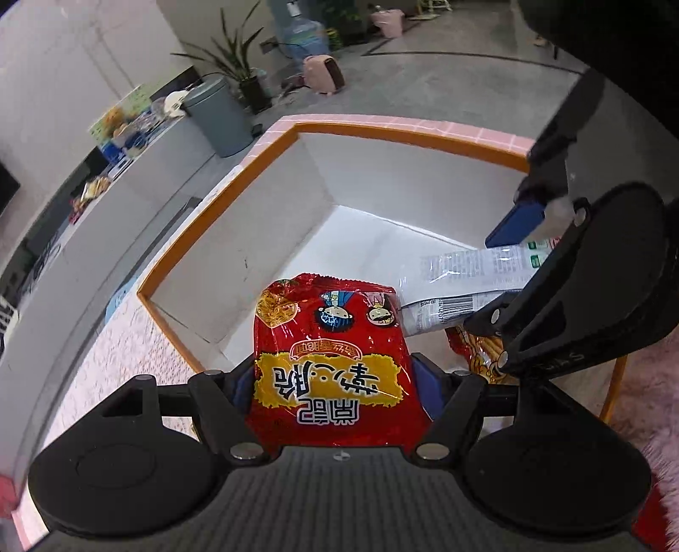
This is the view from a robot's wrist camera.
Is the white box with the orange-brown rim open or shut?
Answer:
Open
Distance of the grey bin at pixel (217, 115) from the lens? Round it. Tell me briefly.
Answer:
Close to 129 centimetres.
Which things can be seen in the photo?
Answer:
Snack packets, a box, a bin, a potted plant, a water bottle, a backpack, black grippers
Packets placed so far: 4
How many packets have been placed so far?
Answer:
4 packets
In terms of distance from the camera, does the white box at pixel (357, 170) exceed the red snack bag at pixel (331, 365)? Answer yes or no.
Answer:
Yes
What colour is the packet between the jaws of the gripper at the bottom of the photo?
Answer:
Red
